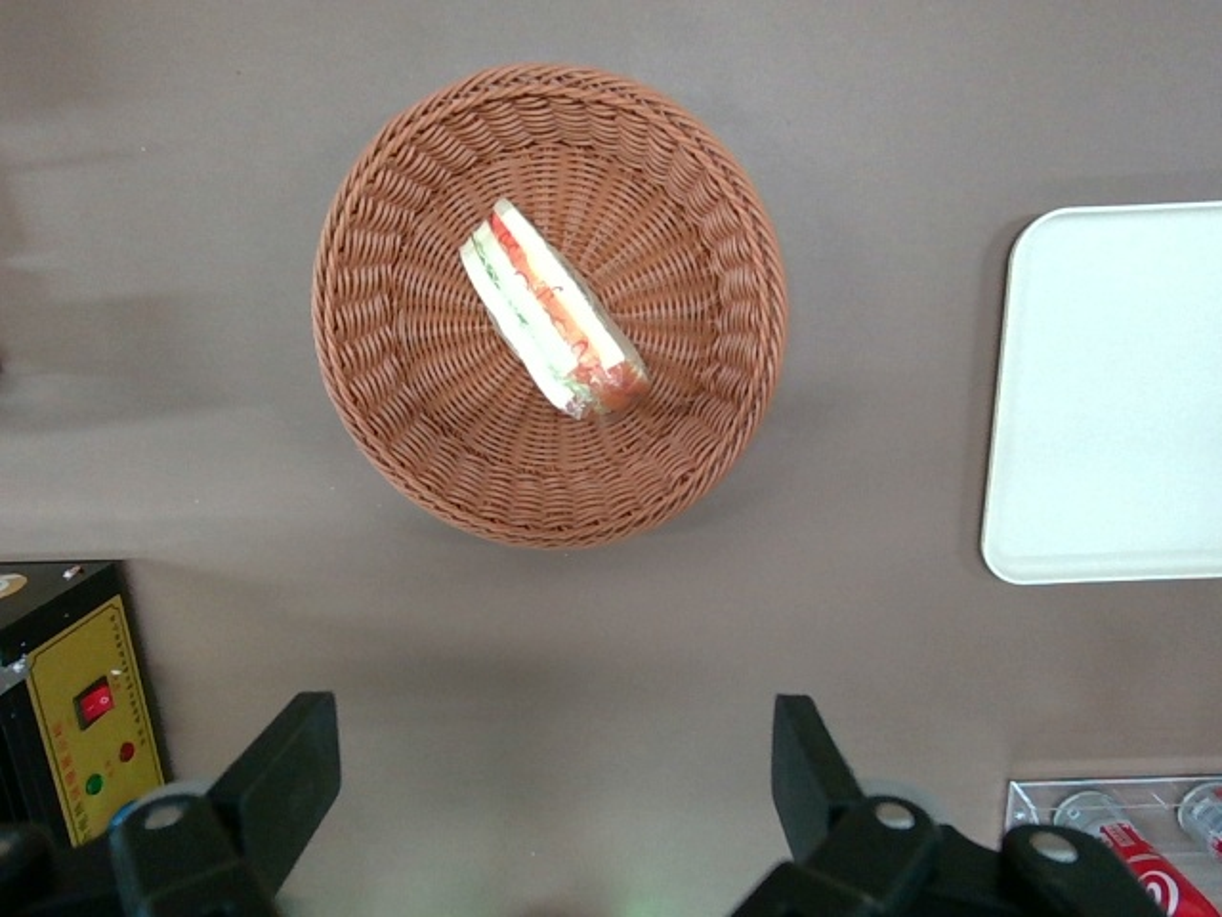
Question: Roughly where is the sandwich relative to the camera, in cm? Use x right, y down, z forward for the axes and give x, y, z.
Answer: (-3.5, -8.6, 41.2)

